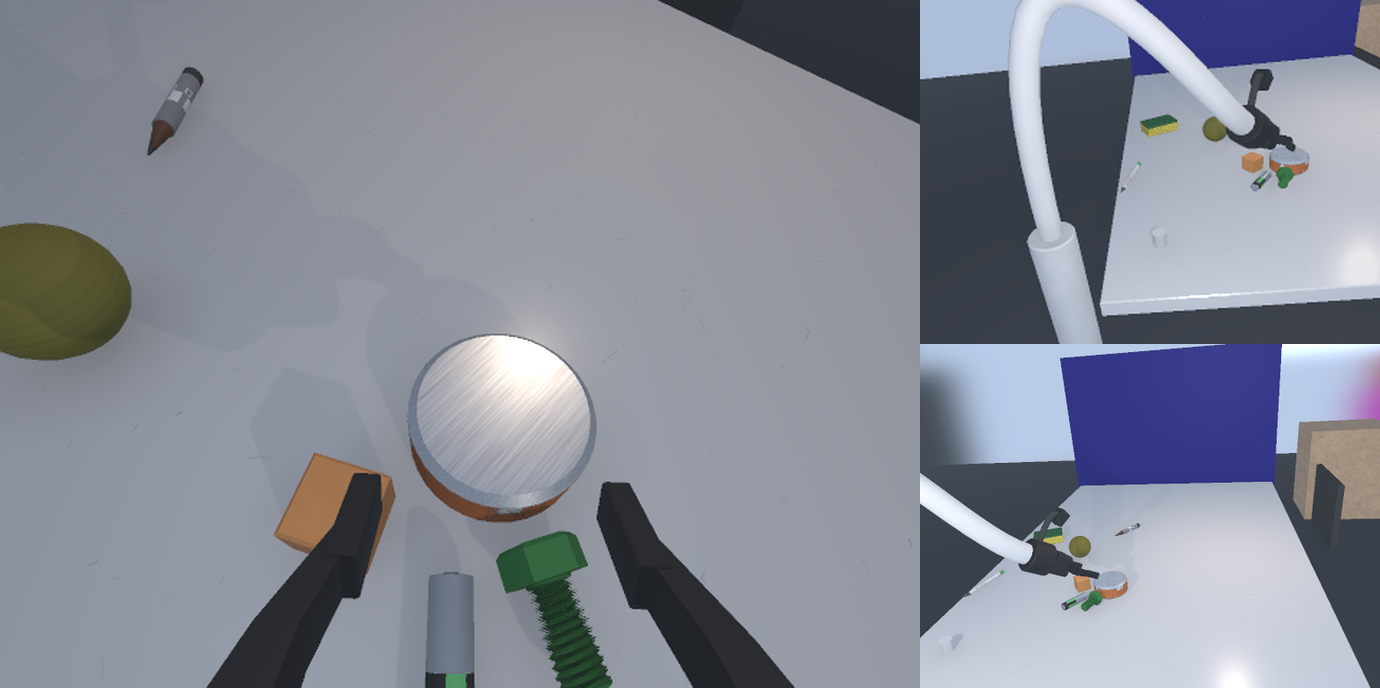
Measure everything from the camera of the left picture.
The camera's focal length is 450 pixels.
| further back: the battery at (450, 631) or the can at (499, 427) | The can |
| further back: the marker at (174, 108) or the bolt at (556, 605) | The marker |
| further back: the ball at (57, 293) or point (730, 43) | Point (730, 43) |
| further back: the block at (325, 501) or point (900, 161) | Point (900, 161) |
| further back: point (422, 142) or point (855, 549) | Point (422, 142) |
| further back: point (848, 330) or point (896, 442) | Point (848, 330) |
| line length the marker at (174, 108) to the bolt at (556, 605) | 0.420 m |
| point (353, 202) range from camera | 0.320 m |
